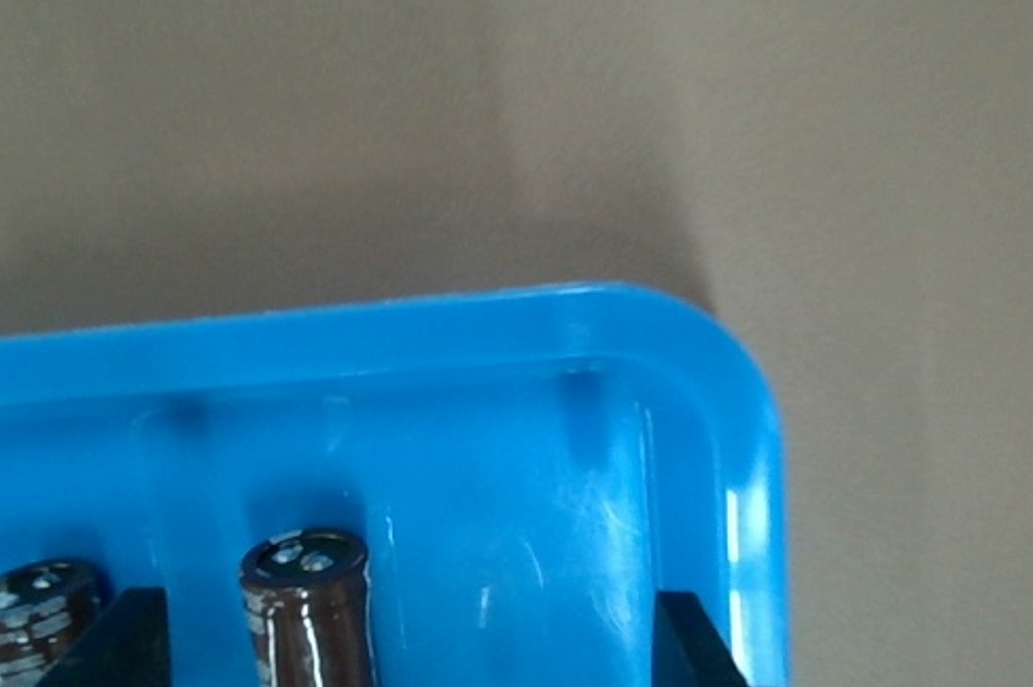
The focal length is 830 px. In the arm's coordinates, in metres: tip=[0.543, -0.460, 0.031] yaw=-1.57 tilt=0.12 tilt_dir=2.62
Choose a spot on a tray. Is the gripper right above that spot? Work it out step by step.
Tray: pixel (548, 454)
Where the gripper would land: (430, 546)
Error right in the picture: about 0.028 m
Error up in the picture: about 0.025 m
Picture right, in the arm's axes = (cos(yaw), sin(yaw)) = (cos(-1.57), sin(-1.57)) = (0.001, -1.000)
Picture up, in the arm's axes = (-sin(yaw), cos(yaw)) = (1.000, 0.001)
Move = error right * picture right + error up * picture up = 0.028 * (0.001, -1.000) + 0.025 * (1.000, 0.001) = (0.025, -0.028) m
New position = tip + move = (0.543, -0.460) + (0.025, -0.028) = (0.568, -0.488) m
Length of the move = sqrt(0.025^2 + (-0.028)^2) = 0.038 m
Lined up (within 0.02 m)? 0.038 >= 0.02, so no
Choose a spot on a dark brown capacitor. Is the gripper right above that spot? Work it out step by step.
Dark brown capacitor: pixel (302, 579)
Where the gripper would land: (430, 546)
Error right in the picture: about -0.026 m
Error up in the picture: about 0.004 m
Picture right, in the arm's axes = (cos(yaw), sin(yaw)) = (cos(-1.57), sin(-1.57)) = (0.001, -1.000)
Picture up, in the arm's axes = (-sin(yaw), cos(yaw)) = (1.000, 0.001)
Move = error right * picture right + error up * picture up = -0.026 * (0.001, -1.000) + 0.004 * (1.000, 0.001) = (0.004, 0.026) m
New position = tip + move = (0.543, -0.460) + (0.004, 0.026) = (0.547, -0.434) m
Length of the move = sqrt(0.004^2 + 0.026^2) = 0.026 m
Lined up (within 0.02 m)? 0.026 >= 0.02, so no
